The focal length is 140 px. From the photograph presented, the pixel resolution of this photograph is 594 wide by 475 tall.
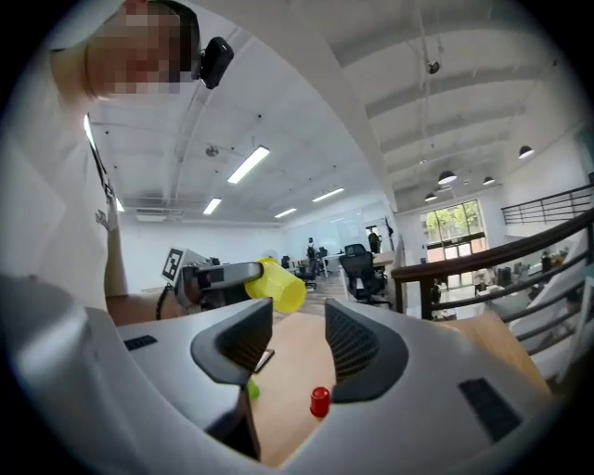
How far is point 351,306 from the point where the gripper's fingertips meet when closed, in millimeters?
46

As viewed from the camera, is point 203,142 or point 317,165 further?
point 317,165

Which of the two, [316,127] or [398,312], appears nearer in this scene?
[398,312]

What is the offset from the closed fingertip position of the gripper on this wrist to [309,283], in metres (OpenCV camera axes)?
(0.310, 1.590, 4.241)

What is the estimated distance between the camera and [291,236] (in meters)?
6.857

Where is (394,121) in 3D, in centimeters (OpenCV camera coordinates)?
(231.9, -270.5, 250.4)

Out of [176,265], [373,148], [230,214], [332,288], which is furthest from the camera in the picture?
[230,214]

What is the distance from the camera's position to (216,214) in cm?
537.1

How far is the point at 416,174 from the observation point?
4.507 m

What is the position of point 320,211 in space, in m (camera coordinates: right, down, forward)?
(0.924, -0.960, 6.218)

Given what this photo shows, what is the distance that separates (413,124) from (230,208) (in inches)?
281.03

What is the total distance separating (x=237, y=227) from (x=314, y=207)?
3631 mm

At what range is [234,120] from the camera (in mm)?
2110

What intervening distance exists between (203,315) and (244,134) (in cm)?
345.1

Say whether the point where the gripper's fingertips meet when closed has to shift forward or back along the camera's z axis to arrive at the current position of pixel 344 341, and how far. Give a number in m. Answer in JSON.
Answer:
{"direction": "back", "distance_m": 0.025}

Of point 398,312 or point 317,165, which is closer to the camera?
point 398,312

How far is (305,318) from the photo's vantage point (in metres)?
0.868

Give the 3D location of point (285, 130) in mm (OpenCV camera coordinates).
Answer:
(-323, -2242, 2677)

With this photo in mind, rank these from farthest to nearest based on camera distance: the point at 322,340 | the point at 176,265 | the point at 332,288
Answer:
1. the point at 332,288
2. the point at 322,340
3. the point at 176,265

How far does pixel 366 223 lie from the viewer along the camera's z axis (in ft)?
16.954

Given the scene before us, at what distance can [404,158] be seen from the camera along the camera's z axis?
146.97 inches

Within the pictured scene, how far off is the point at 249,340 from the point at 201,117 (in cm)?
323.7

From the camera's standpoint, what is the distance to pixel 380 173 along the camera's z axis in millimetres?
2107

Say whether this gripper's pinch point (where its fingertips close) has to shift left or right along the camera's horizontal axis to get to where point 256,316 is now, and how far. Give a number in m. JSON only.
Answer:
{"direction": "left", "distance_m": 0.023}

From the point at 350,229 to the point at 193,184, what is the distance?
577.8 centimetres

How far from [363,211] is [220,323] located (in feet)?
19.056

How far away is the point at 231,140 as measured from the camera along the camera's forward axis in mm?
2586
